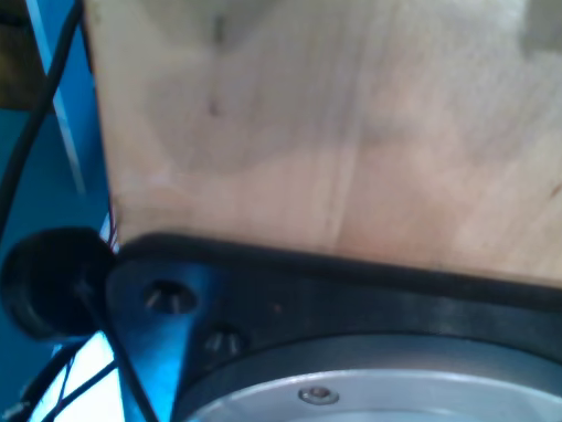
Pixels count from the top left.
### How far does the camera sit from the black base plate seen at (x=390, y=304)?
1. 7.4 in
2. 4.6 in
2.

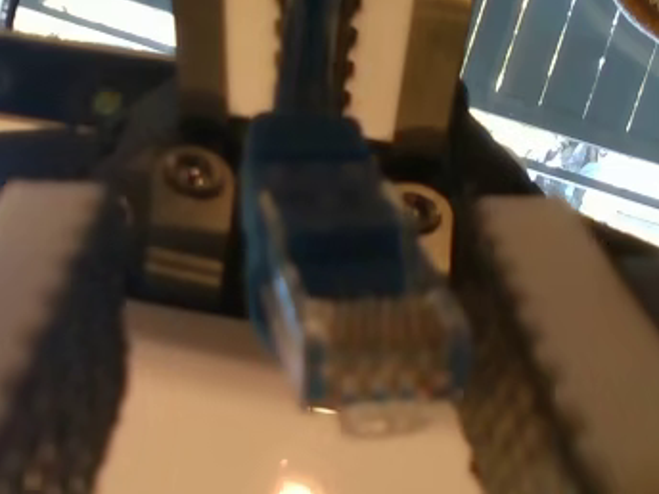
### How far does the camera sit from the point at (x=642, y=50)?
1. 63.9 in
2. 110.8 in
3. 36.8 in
2.

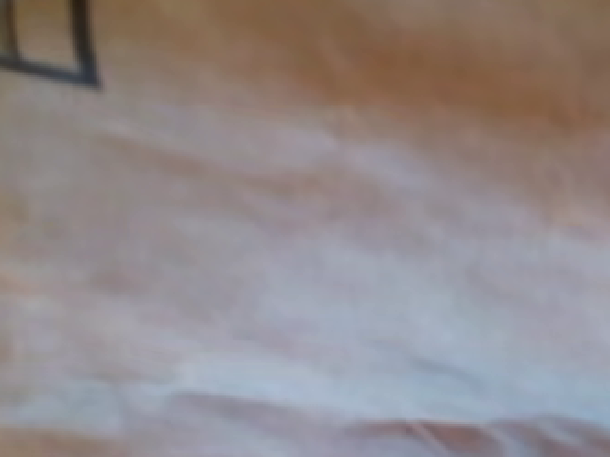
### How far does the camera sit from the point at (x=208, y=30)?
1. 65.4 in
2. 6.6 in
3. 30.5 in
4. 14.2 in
2.

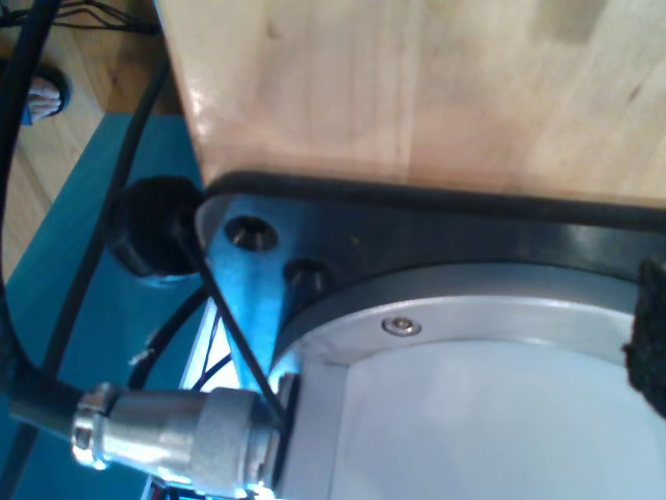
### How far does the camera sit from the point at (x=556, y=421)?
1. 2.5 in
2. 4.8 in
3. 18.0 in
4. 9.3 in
2.

